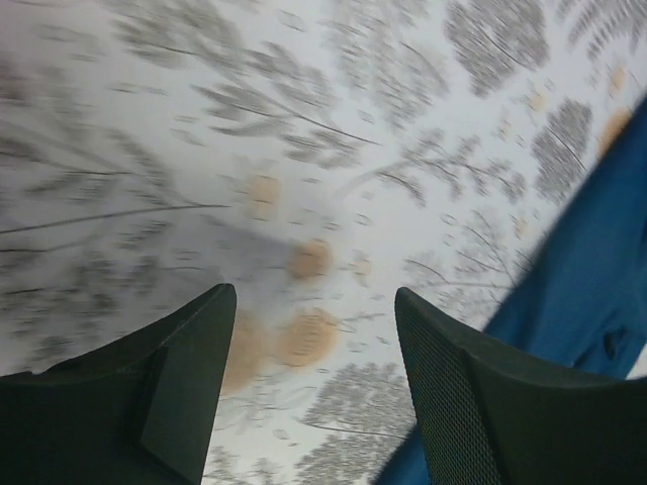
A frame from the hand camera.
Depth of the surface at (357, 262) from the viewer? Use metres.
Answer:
Maybe 0.19 metres.
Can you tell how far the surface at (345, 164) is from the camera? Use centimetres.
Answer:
Approximately 17 centimetres.
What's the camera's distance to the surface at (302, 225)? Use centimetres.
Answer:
About 17 centimetres.
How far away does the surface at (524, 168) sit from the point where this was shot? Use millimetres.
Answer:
It's roughly 226 millimetres from the lens.
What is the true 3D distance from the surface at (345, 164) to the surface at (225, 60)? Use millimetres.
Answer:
Estimated: 62 millimetres.
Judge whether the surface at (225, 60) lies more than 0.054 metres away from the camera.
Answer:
Yes.
